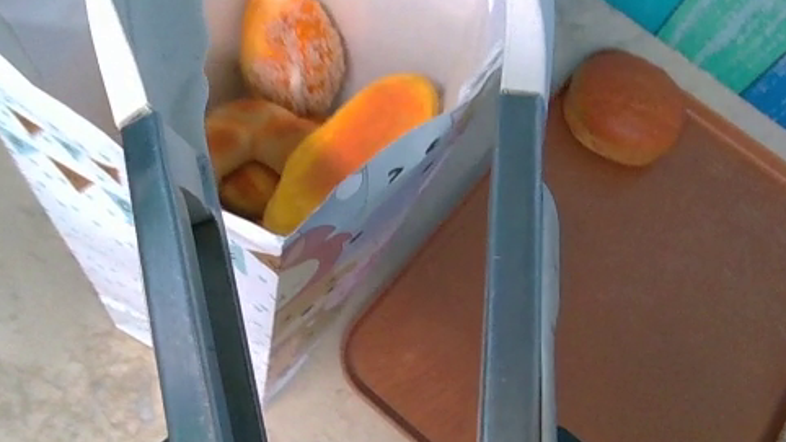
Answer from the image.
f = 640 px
Q: how wide would u say the bread roll @ 622,103 is
A: 9.4 cm.
Q: Give the depth of the brown board @ 711,261 relative to the camera.
A: 48.5 cm.
Q: How far is the brown board @ 711,261 away from the bread roll @ 622,103?
A: 13.9 cm.
Q: Tell me how far into the scene the bread roll @ 622,103 sits, measured from the camera.
A: 48.6 cm.
